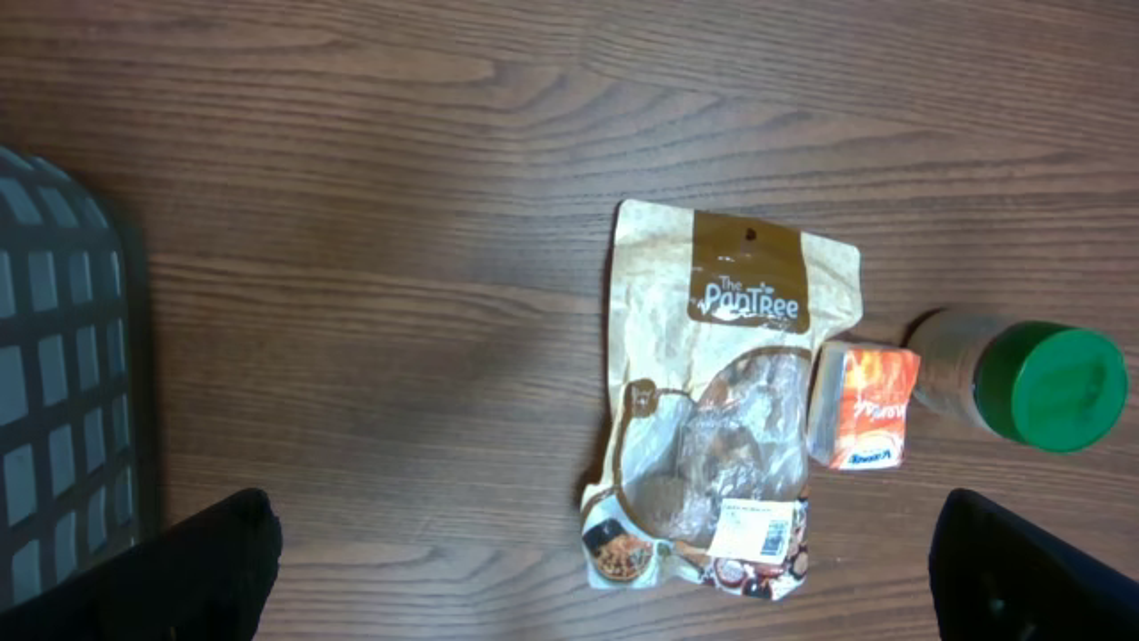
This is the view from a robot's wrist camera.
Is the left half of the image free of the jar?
yes
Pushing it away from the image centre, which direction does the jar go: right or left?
right
